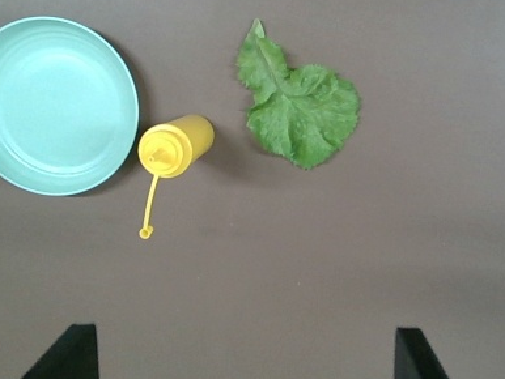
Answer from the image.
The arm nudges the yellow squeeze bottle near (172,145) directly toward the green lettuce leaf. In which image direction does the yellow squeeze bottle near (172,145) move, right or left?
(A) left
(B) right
(B)
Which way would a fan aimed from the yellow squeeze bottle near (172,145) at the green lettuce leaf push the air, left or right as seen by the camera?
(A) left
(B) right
(B)
